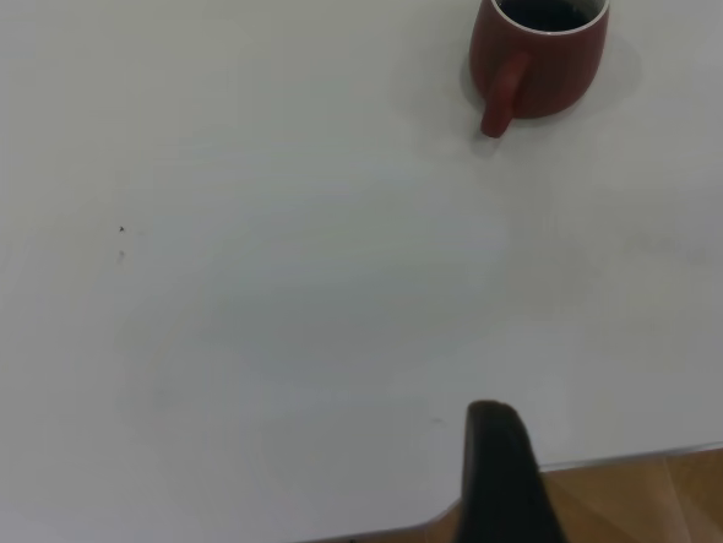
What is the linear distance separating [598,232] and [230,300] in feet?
0.851

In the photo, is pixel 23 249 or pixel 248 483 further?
pixel 23 249

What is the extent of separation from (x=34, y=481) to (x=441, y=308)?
0.282 metres

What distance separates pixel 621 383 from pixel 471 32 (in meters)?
0.306

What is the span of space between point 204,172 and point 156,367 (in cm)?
15.5

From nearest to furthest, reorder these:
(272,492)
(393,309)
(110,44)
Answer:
(272,492), (393,309), (110,44)

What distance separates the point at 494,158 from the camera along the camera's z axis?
557mm

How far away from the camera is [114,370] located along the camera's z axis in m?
0.502

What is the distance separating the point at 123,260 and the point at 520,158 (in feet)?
0.975

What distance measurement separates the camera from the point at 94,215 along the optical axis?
556 millimetres

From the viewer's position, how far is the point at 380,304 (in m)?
0.511

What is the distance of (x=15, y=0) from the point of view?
25.95 inches

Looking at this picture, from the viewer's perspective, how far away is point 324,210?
21.54 inches

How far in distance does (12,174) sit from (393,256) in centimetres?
29.8

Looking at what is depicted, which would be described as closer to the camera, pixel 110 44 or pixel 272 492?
pixel 272 492

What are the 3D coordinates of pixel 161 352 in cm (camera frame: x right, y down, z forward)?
(-13.5, 5.5, 50.6)

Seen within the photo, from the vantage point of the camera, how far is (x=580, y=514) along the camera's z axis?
143.4 cm

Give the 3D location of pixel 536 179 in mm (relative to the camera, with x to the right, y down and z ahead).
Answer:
(126, -67, 547)

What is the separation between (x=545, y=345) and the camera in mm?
490

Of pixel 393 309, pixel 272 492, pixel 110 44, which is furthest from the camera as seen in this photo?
pixel 110 44

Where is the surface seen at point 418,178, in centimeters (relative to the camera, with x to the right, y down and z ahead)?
(4.2, -6.9, 55.4)

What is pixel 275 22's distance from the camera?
62.9cm
